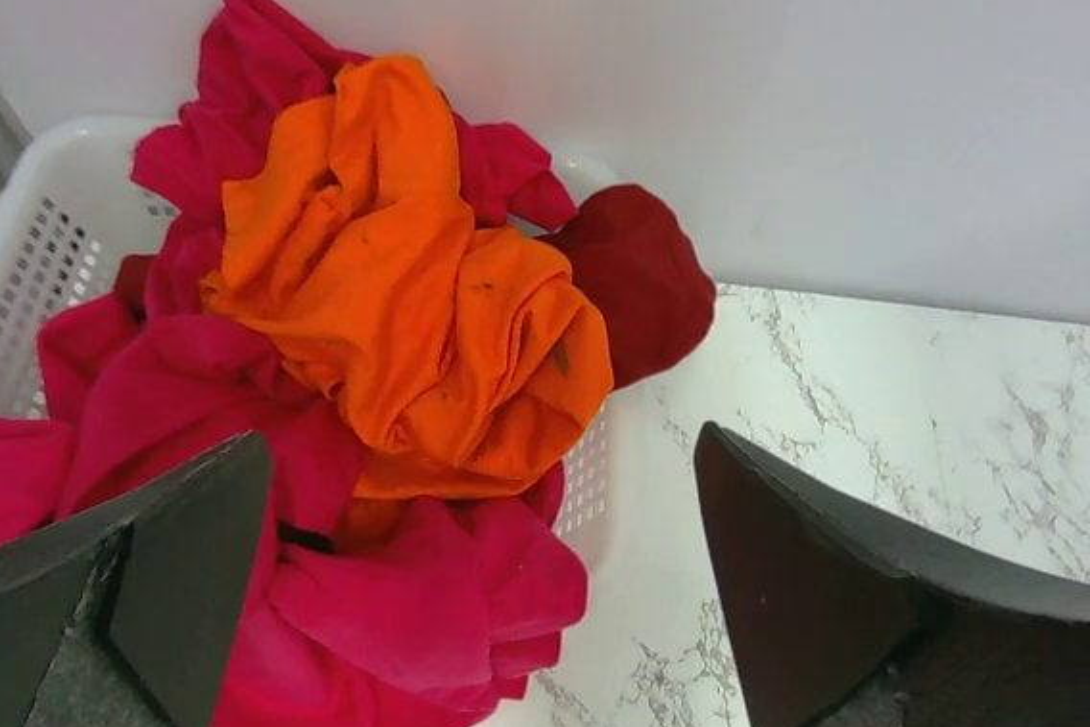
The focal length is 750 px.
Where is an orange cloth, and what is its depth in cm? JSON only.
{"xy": [451, 338], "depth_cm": 35.2}
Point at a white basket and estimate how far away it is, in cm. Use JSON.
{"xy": [56, 236], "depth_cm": 42.4}
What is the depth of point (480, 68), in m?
0.397
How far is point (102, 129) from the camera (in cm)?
43.8
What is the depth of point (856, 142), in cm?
41.2
